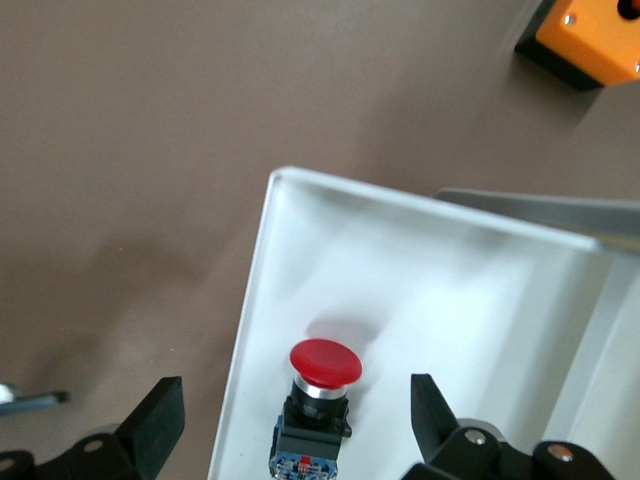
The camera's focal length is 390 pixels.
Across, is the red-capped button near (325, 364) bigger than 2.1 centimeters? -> Yes.
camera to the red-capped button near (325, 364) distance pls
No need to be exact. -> 0.19 meters.
